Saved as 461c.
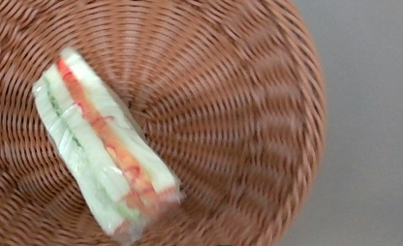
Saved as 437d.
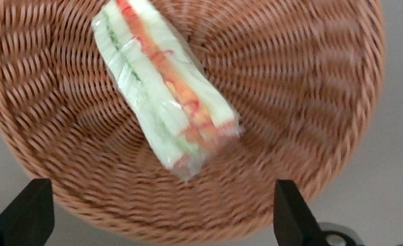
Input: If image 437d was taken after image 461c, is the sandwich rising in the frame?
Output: yes
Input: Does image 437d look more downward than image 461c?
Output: yes
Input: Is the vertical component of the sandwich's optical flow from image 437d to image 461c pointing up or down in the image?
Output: down
